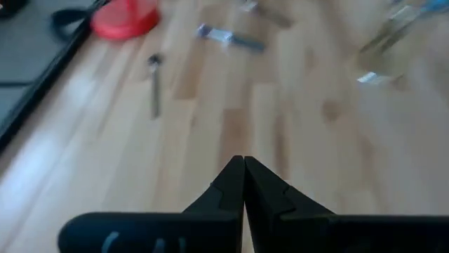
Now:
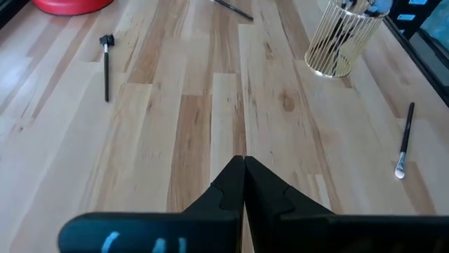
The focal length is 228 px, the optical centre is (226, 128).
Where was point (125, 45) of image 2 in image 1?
[171, 62]
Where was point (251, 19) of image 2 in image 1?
[292, 23]
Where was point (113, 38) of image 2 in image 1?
[159, 57]
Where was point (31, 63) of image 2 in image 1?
[95, 86]
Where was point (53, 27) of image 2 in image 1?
[111, 52]
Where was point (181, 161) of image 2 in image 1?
hidden
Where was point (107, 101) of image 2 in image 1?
[156, 117]
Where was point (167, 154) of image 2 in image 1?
[211, 167]
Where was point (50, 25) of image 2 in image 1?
[109, 50]
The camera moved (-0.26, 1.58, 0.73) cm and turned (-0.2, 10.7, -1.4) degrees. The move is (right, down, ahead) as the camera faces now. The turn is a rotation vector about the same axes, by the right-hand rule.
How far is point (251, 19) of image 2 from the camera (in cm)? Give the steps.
Same point in image 1: (292, 23)
Lens distortion: small
Without the rotation = (292, 23) rotated by (0.2, -10.7, 1.4) degrees = (250, 27)
Shift in y = 27 - 19 = 8 px, too small to triangulate
Depth by eye ≈ 45.4 cm
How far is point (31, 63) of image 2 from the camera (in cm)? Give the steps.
Same point in image 1: (95, 86)
Lens distortion: small
Without the rotation = (95, 86) rotated by (0.2, -10.7, 1.4) degrees = (32, 75)
Shift in y = 75 - 63 = 12 px
Pixels from centre = 75 - 128 = -53 px
Depth = (focal length × move down - pixels from centre × move ahead) / shift = (228 × 1.58 - (-53) × 0.73) / 12 = (360.24 - (-38.69)) / 12 = 398.93 / 12 = 33.2 cm
